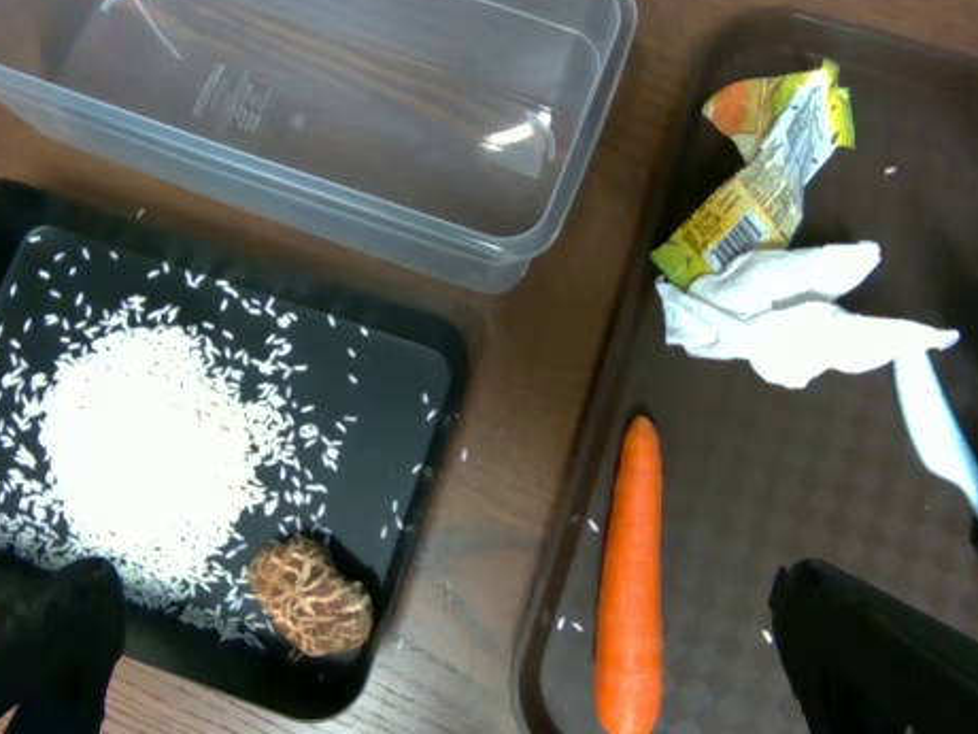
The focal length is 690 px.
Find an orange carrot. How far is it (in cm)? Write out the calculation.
Pixel: (630, 658)
Endpoints: (602, 575), (660, 575)
Apparent size = 660 - 602 = 58 px
True size ≈ 2.6 cm
Depth = focal length × true size / apparent size = 690 × 2.6 / 58 = 30.9 cm
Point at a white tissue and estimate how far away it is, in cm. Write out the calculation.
Pixel: (757, 315)
Endpoints: (790, 252), (821, 371)
Apparent size = √((821 - 790)² + (371 - 252)²) = 123 px
True size ≈ 5.9 cm
Depth = focal length × true size / apparent size = 690 × 5.9 / 123 = 33.1 cm
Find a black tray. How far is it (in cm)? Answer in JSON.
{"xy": [413, 341], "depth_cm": 36.0}
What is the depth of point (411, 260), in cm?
34.8
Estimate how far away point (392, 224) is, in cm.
28.9
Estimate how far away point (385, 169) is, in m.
0.378
